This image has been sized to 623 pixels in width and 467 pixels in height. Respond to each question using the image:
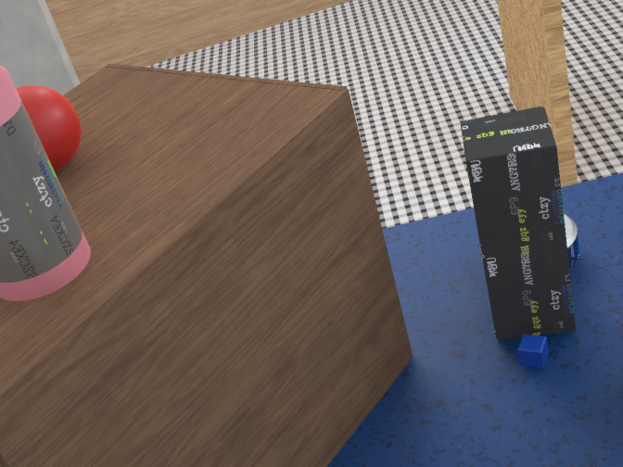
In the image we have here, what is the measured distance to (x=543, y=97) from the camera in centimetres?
227.3

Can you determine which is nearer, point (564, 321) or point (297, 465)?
point (297, 465)

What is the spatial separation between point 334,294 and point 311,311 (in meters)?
0.029

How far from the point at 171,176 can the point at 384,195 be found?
1.889m

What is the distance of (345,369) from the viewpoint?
2.453 ft

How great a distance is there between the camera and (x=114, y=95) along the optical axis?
78.3 cm

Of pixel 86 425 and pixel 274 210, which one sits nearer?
pixel 86 425

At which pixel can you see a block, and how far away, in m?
(532, 350), 0.778 m

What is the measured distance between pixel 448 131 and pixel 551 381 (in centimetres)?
198.5

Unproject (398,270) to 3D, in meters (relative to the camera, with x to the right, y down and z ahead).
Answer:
(0.090, 0.038, 0.945)

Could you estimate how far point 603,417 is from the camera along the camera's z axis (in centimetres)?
72.8

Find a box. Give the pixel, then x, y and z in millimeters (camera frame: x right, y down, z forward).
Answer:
(520,221), at (171, -10, 749)

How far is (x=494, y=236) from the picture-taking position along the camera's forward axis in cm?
75.9

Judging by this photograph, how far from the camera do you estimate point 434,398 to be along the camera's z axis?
30.96 inches

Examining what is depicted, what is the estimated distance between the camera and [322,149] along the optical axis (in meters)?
0.668

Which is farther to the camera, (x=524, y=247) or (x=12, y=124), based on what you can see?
(x=524, y=247)

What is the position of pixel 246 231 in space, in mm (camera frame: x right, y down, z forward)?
(-45, -2, 617)

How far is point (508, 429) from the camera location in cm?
74.0

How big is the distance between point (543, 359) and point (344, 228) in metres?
0.219
